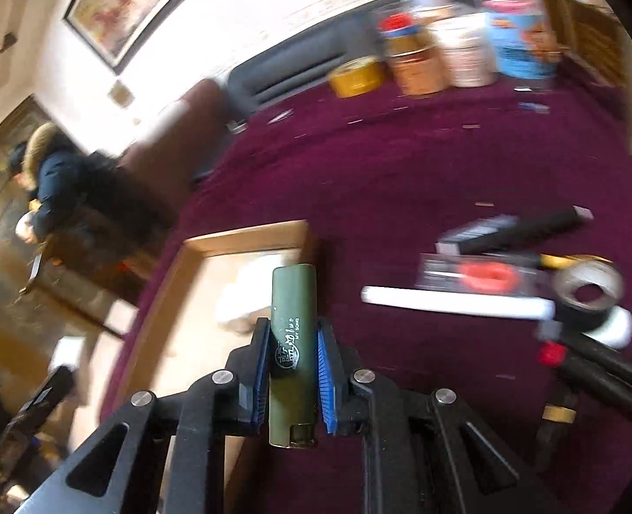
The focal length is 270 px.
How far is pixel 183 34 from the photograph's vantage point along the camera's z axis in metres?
1.223

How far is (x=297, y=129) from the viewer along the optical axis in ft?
1.572

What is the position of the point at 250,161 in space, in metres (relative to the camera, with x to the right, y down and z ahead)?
(-0.124, -0.184, 0.491)

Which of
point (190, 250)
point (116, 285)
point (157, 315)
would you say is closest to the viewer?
point (157, 315)

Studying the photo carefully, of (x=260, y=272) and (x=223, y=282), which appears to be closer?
(x=260, y=272)

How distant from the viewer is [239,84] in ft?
4.468

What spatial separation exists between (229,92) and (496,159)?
167.7 centimetres

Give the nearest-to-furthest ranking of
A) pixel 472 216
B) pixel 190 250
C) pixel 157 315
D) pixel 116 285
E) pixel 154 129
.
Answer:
pixel 472 216, pixel 157 315, pixel 190 250, pixel 116 285, pixel 154 129

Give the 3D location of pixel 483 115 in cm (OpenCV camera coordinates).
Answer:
(22.2, -17.9, 26.5)

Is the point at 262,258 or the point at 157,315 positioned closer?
the point at 262,258

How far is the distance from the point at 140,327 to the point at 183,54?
77.63 inches

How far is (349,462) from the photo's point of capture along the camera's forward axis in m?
0.147

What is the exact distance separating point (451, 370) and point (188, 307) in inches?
12.21

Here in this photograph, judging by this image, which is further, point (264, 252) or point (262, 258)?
point (264, 252)

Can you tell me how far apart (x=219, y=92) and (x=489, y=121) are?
1.812 m

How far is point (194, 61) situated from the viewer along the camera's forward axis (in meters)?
1.418

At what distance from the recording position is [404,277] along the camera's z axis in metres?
0.214

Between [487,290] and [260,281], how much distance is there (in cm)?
19.4

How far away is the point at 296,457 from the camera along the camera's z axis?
0.536 feet

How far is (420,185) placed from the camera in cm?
25.9

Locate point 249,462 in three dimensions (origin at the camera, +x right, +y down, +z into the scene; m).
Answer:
(-0.050, 0.168, 0.170)

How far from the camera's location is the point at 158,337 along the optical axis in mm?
312

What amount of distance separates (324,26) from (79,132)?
3.027 meters
